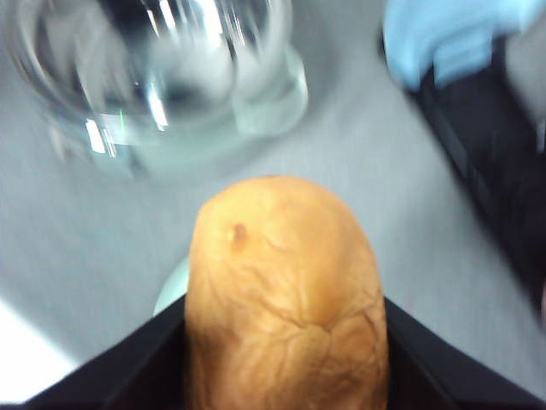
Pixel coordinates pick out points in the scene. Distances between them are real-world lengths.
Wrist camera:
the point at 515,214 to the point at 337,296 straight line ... 0.399 metres
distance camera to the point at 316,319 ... 0.082 metres
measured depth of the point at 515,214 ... 0.404 metres
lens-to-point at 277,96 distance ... 0.341 metres
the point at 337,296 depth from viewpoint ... 0.085 metres
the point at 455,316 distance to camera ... 0.403 metres
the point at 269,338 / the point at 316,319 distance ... 0.010 metres
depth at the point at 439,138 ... 0.432 metres
